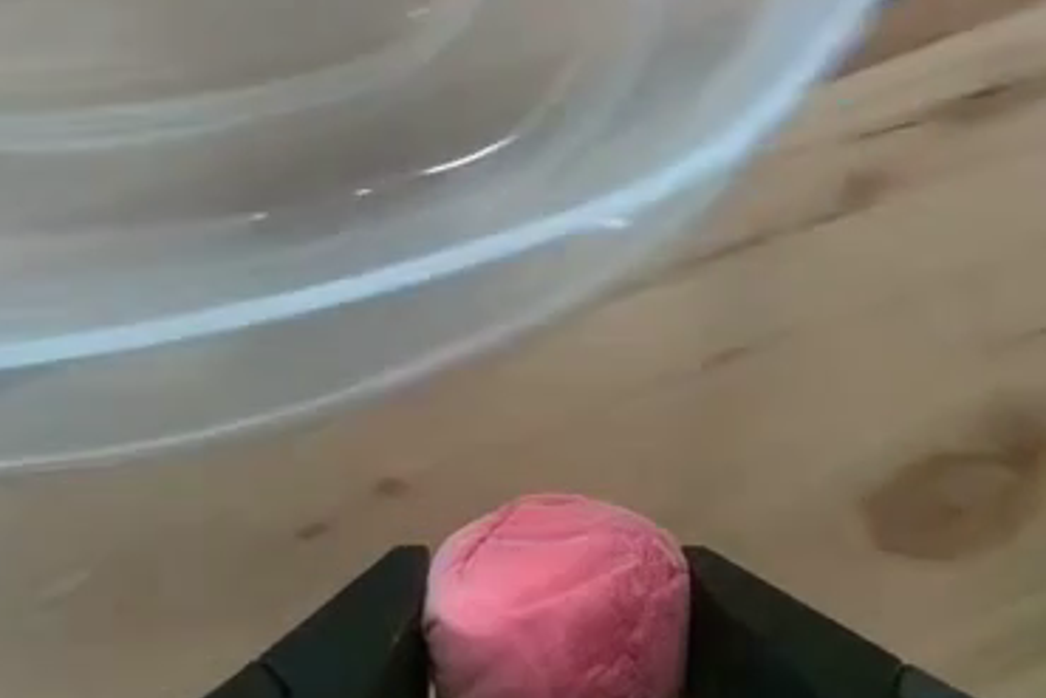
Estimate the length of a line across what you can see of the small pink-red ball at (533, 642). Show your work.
Actual size ~ 2.5 cm
Edges: (428, 642), (688, 642)
Apparent size = 688 - 428 = 260 px
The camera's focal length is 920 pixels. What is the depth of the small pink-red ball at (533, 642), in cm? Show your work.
Distance = focal length * actual size / apparent size = 920 * 2.5 / 260 = 8.8 cm
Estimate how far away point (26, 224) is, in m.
0.106
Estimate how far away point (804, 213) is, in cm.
12.3
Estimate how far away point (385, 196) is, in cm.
11.2
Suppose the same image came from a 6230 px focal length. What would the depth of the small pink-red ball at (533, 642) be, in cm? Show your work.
Distance = focal length * actual size / apparent size = 6230 * 2.5 / 260 = 59.9 cm
